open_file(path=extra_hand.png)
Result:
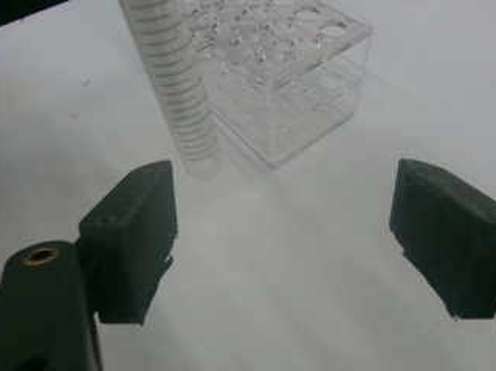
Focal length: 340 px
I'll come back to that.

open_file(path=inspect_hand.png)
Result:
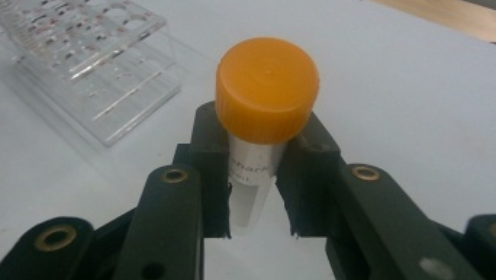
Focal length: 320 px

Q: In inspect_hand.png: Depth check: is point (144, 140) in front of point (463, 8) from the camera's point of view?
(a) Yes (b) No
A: a
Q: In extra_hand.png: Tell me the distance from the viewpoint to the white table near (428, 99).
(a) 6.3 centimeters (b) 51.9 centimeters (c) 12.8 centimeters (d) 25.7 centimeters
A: d
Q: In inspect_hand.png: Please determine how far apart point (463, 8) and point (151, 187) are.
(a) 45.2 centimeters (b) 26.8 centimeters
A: a
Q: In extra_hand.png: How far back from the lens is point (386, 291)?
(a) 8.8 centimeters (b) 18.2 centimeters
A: b
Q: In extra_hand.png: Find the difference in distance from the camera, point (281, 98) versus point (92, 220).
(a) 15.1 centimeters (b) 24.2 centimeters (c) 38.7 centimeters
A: a
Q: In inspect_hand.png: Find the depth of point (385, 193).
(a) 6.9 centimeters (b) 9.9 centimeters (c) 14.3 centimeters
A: a
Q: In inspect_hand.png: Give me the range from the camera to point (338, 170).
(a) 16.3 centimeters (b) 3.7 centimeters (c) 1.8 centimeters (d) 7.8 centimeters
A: d
